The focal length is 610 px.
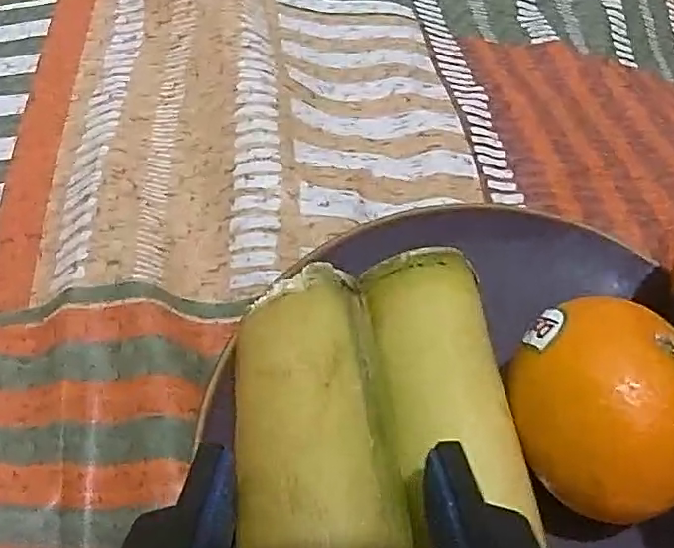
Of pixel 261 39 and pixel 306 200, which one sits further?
pixel 261 39

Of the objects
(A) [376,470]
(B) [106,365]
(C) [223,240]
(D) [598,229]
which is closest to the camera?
(A) [376,470]

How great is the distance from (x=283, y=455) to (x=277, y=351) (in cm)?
2.6

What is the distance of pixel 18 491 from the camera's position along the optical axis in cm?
14.1

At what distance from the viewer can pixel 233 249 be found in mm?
191

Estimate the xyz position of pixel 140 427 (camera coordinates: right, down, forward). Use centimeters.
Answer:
(-5.2, 4.0, 15.3)

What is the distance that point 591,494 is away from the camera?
13.0 centimetres

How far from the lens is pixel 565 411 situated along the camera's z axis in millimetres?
133

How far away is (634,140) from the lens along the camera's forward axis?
0.267 metres

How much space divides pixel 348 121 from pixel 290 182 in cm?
4.7

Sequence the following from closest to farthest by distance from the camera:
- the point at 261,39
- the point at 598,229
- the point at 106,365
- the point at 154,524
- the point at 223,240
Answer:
1. the point at 154,524
2. the point at 106,365
3. the point at 223,240
4. the point at 598,229
5. the point at 261,39

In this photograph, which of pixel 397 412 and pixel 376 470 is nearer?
pixel 376 470

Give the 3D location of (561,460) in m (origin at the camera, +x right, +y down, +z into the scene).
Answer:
(0.053, 0.043, 0.131)

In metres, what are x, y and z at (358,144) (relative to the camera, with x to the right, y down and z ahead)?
(0.008, -0.050, 0.230)

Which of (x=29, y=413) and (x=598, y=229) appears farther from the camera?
(x=598, y=229)

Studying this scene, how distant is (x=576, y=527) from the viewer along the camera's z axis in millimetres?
154

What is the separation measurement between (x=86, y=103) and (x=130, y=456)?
0.483 ft

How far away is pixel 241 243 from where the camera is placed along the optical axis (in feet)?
0.632

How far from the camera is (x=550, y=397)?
136 millimetres

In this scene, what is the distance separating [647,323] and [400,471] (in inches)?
2.96

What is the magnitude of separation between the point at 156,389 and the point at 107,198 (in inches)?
2.92

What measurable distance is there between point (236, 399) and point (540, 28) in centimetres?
29.2

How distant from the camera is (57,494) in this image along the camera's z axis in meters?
0.143
